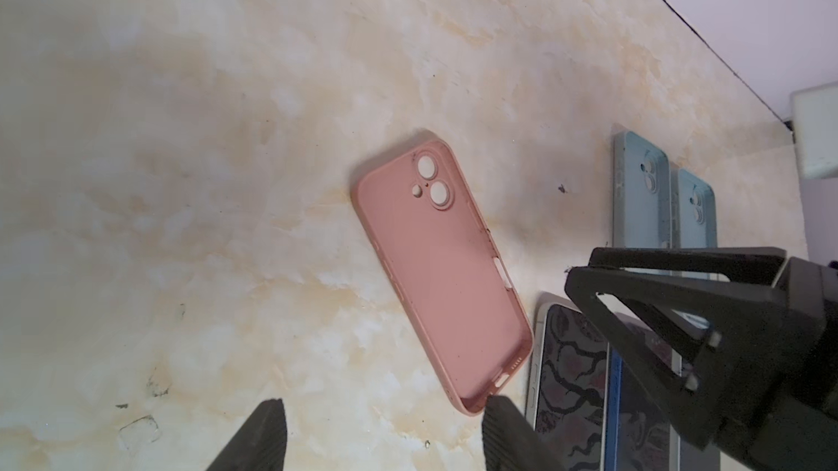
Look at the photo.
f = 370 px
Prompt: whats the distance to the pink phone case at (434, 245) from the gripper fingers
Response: 14.7 centimetres

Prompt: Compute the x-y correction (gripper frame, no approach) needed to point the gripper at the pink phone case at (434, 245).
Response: right by 3.4 centimetres / down by 3.7 centimetres

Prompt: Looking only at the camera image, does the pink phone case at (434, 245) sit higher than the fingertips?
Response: yes

